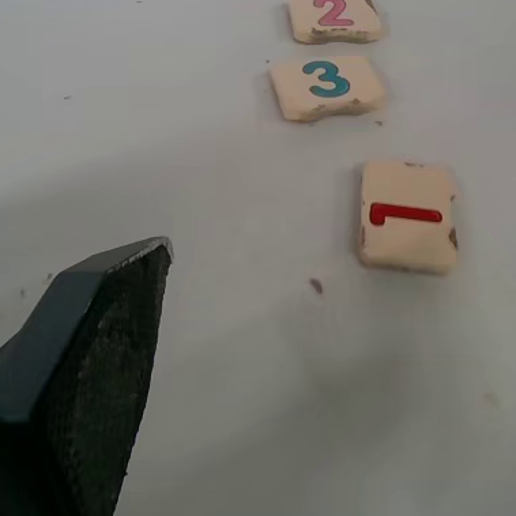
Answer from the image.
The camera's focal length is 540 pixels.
<question>If the camera's axes are x right, y up, z backward, what are the coordinates of the green digit relative to the camera, in meters?</question>
<answer>(0.010, 0.043, -0.190)</answer>
<question>camera frame is x right, y up, z backward. where is the tile, in meters?</question>
<answer>(0.030, -0.010, -0.154)</answer>
